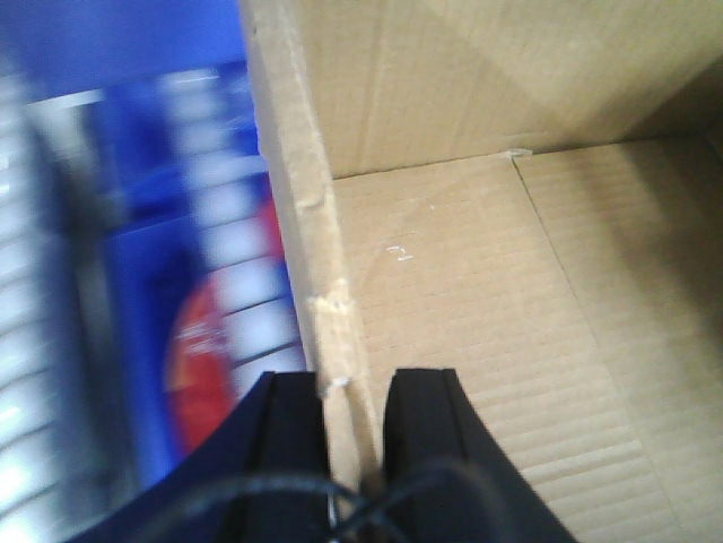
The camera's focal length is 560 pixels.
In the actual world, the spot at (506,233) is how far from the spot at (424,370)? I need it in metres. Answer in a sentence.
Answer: A straight line from the spot at (506,233) to the spot at (424,370) would be 0.243 meters long.
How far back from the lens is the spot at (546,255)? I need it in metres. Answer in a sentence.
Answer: The camera sees the spot at (546,255) at a depth of 0.328 meters.
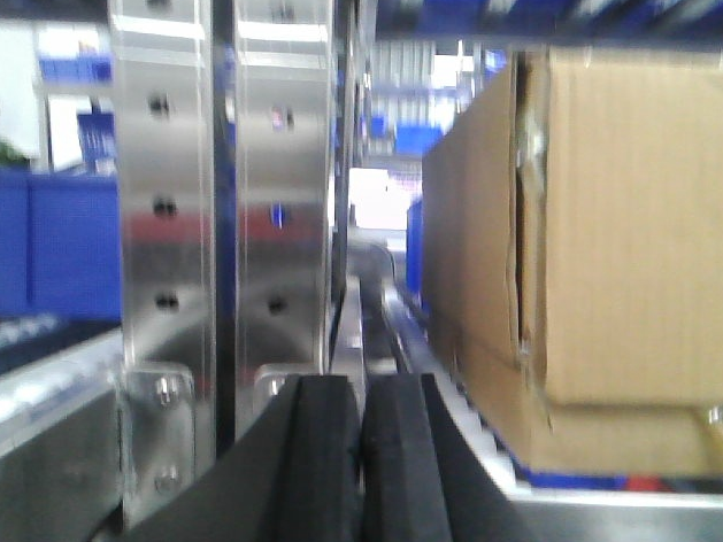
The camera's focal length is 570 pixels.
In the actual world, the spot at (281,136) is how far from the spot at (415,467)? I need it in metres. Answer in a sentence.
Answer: A straight line from the spot at (281,136) to the spot at (415,467) would be 0.221 meters long.
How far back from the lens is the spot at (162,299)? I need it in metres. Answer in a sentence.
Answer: The camera sees the spot at (162,299) at a depth of 0.285 meters.
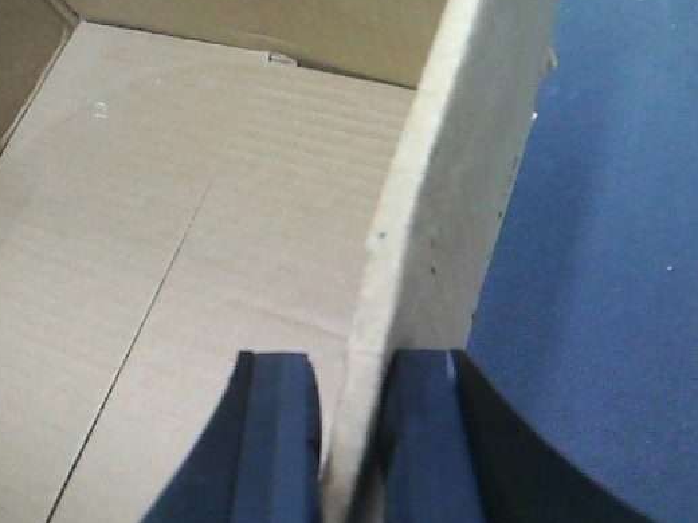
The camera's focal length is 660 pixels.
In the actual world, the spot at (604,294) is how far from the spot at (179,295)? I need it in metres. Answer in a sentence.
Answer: A straight line from the spot at (604,294) to the spot at (179,295) would be 0.308 meters long.
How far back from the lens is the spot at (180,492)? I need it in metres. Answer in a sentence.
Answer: The camera sees the spot at (180,492) at a depth of 0.075 meters.
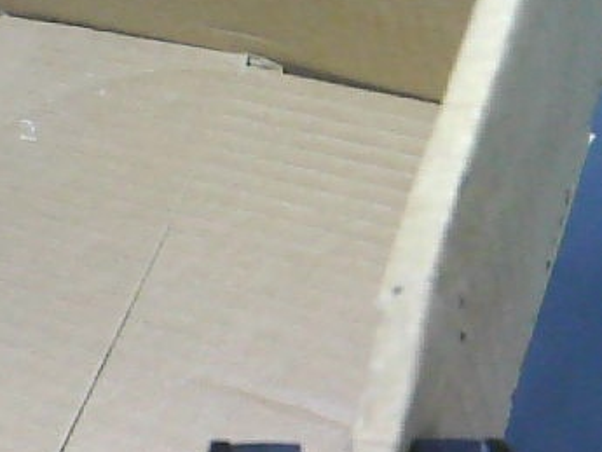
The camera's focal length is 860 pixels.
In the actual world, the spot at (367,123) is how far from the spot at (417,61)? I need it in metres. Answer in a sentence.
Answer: A straight line from the spot at (367,123) to the spot at (417,61) would be 0.034 meters long.
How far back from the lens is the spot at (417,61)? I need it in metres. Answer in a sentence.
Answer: The camera sees the spot at (417,61) at a depth of 0.318 meters.
